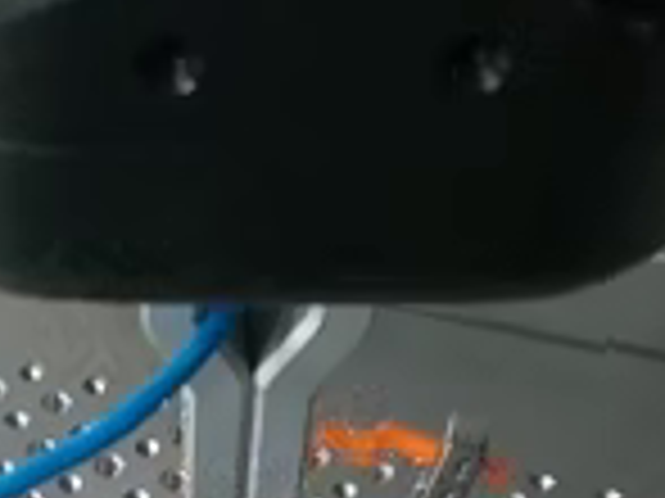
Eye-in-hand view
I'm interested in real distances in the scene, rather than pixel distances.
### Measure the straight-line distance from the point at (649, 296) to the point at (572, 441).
86 mm.

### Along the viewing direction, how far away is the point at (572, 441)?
447 mm.

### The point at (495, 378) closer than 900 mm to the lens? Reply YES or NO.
YES.

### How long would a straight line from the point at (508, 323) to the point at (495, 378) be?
29 mm.

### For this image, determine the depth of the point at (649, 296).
512 mm.

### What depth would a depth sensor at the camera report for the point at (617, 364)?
481 mm.

